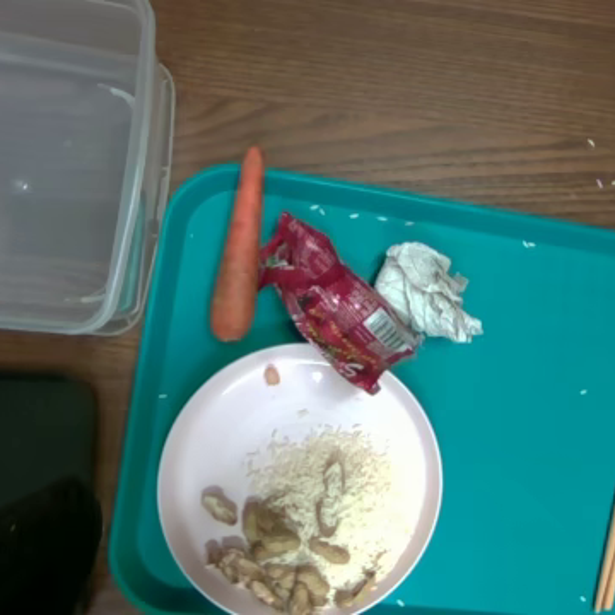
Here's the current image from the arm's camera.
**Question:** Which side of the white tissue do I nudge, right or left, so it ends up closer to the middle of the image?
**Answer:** right

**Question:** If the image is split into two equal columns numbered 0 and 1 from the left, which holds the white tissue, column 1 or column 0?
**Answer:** column 1

